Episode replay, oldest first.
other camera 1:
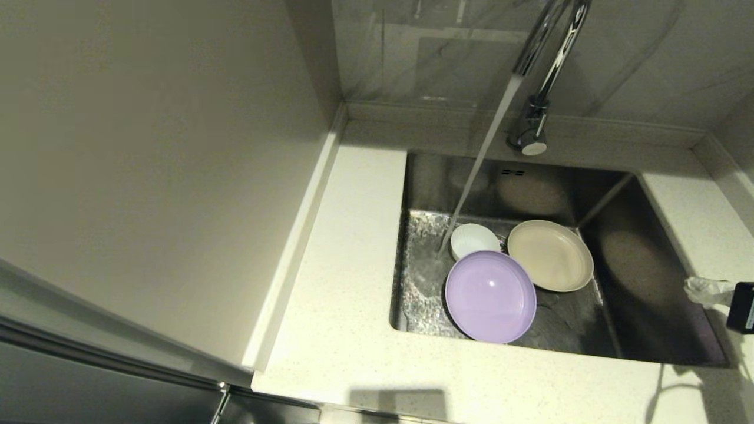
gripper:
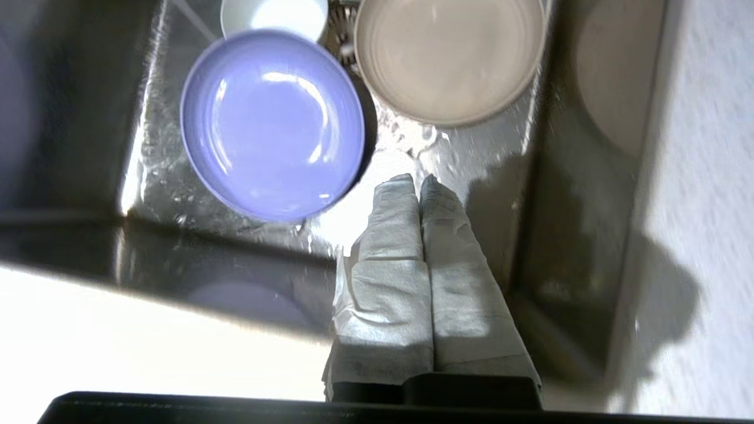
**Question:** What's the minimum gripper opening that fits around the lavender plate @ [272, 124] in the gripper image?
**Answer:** 19.4 cm

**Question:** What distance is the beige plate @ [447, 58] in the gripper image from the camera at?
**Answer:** 42.0 cm

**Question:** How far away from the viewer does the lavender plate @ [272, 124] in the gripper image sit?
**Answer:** 40.4 cm

